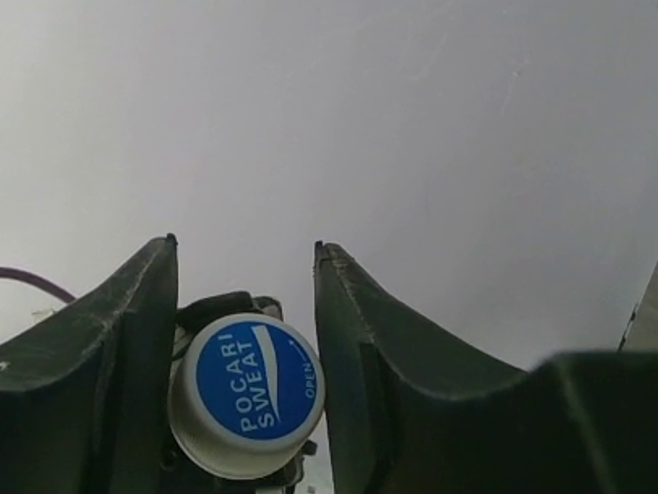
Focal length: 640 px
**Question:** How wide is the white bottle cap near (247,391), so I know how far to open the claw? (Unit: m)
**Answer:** 0.028m

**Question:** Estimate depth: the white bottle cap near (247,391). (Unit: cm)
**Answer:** 12.0cm

